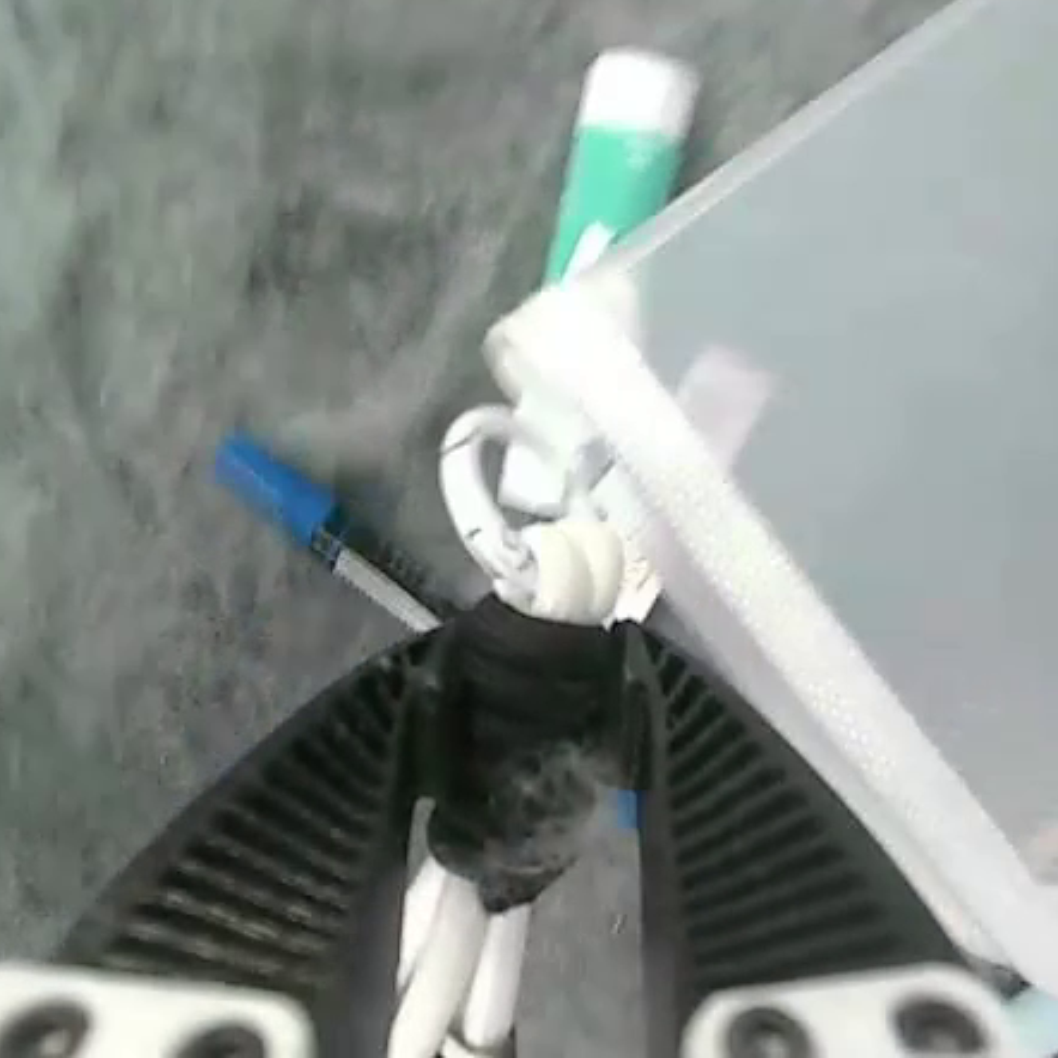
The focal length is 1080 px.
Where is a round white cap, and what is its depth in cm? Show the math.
Position in the image: (640, 89)
Edges: (585, 84), (694, 98)
Span in the image = √((694 − 585)² + (98 − 84)²) = 110 px
True span ≈ 2.1 cm
Distance = focal length × true span / span in the image = 1080 × 2.1 / 110 = 20.6 cm
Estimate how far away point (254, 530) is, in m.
0.22
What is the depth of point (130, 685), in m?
0.22
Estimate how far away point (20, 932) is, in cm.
22.7
